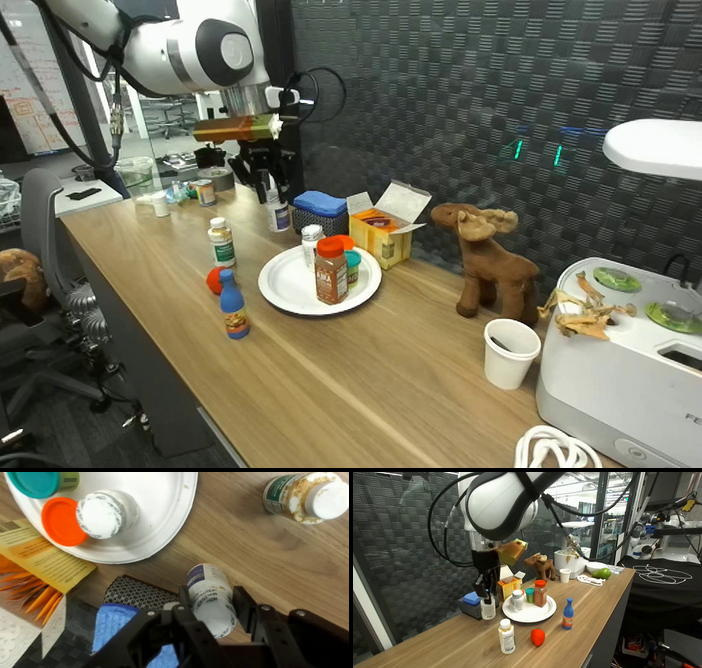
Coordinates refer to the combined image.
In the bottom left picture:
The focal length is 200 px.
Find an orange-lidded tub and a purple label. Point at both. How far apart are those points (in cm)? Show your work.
Orange-lidded tub: pixel (63, 520), depth: about 21.1 cm
Purple label: pixel (196, 575), depth: about 19.6 cm
Difference across the image: about 14.9 cm
Depth difference = 21.1 - 19.6 = 1.5 cm
Total distance = sqrt(difference across the image^2 + depth difference^2) = sqrt(14.9^2 + 1.5^2) = 15.0 cm
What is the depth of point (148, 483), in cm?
23.8
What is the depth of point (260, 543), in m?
0.256
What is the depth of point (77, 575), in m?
0.248
